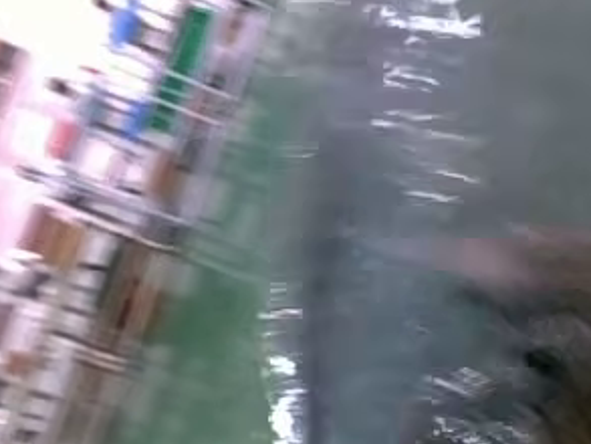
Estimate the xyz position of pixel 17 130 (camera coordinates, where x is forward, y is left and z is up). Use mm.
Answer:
(6990, 2489, 819)

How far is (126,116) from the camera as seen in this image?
7103mm

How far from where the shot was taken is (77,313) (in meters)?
7.08

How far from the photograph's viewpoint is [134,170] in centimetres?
714.0

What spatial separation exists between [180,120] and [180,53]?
59.7 cm

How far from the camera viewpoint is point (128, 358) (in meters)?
7.10

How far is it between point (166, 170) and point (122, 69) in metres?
0.99

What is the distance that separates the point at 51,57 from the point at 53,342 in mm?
2559

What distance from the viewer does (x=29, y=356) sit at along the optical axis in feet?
23.06

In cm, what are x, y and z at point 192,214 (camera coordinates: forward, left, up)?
(722.0, 94.2, 6.2)

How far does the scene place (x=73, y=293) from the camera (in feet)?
23.17

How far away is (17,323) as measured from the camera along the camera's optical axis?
7016mm

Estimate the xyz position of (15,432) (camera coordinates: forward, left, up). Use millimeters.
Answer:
(7019, 2536, -1907)

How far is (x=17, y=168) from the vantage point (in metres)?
7.00

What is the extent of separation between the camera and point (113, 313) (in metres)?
7.11
